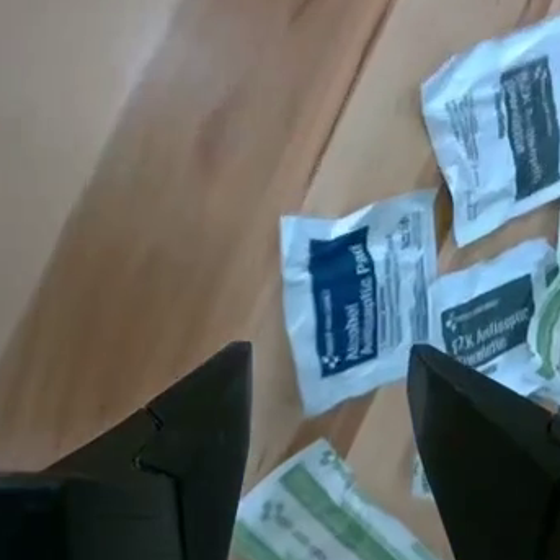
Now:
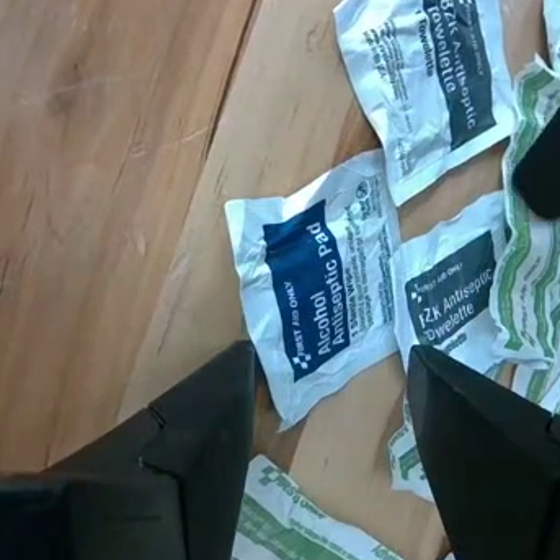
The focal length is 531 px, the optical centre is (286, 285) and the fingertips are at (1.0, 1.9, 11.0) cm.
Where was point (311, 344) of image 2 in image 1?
[340, 348]
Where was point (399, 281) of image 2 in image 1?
[435, 309]
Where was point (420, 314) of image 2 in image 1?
[453, 341]
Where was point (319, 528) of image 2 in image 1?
[365, 514]
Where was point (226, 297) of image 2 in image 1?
[276, 295]
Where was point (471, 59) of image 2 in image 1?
[541, 123]
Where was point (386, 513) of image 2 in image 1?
[421, 513]
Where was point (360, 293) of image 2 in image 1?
[391, 311]
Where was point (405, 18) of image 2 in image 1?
[483, 92]
